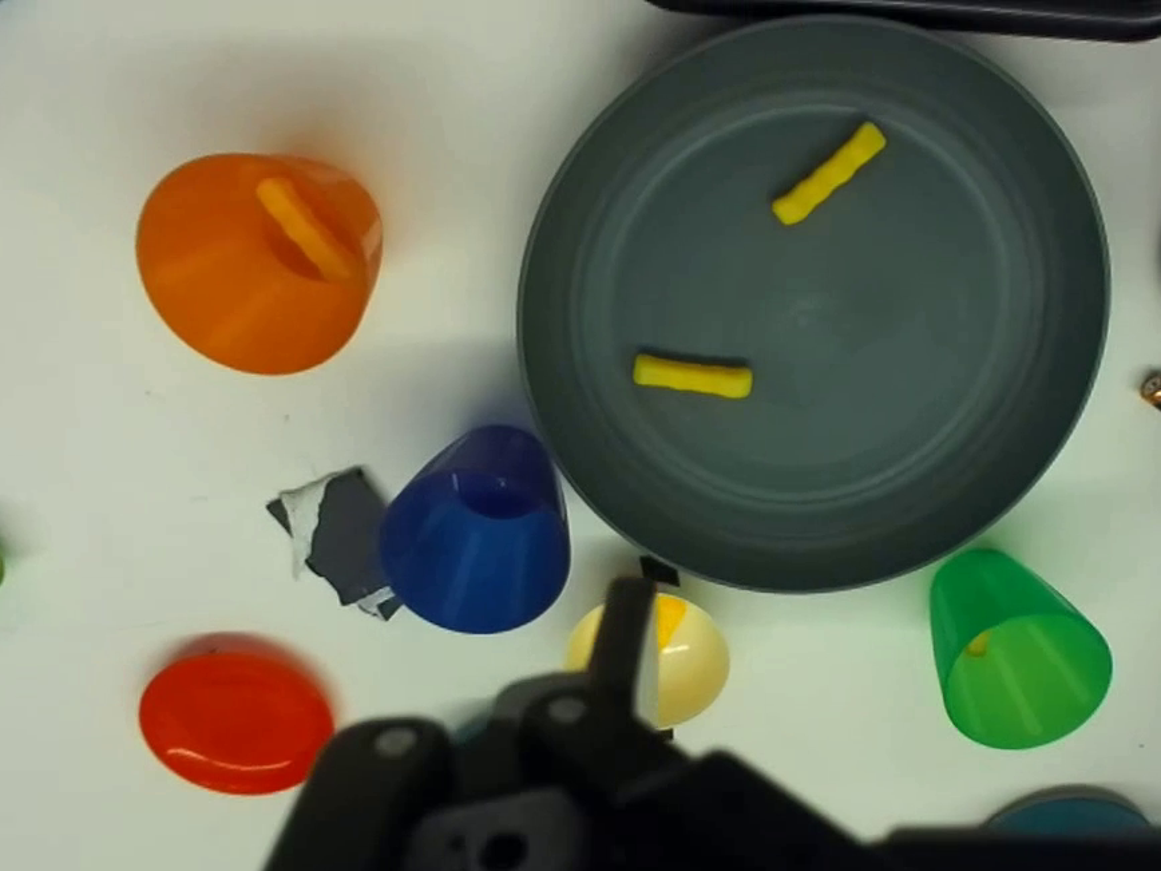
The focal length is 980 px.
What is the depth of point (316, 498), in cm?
47.2
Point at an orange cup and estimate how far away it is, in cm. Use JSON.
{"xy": [261, 225], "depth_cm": 41.0}
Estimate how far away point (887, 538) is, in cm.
47.9
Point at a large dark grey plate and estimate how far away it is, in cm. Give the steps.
Location: (910, 312)
Edge pixels: (542, 429), (1085, 179)
Apparent size = sqrt((1085 - 542)**2 + (429 - 179)**2) = 598 px
Actual size ~ 24.9 cm
Distance from the camera = focal length * actual size / apparent size = 980 * 24.9 / 598 = 40.8 cm
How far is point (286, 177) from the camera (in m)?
0.394
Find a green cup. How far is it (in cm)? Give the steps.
Location: (1022, 653)
Edge pixels: (931, 587), (1077, 726)
Apparent size = sqrt((1077 - 931)**2 + (726 - 587)**2) = 202 px
Actual size ~ 9.4 cm
Distance from the camera = focal length * actual size / apparent size = 980 * 9.4 / 202 = 45.6 cm
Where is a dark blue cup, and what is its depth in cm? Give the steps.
Location: (475, 519)
Edge pixels: (380, 549), (565, 517)
Apparent size = sqrt((565 - 380)**2 + (549 - 517)**2) = 188 px
Actual size ~ 7.8 cm
Distance from the camera = focal length * actual size / apparent size = 980 * 7.8 / 188 = 40.7 cm
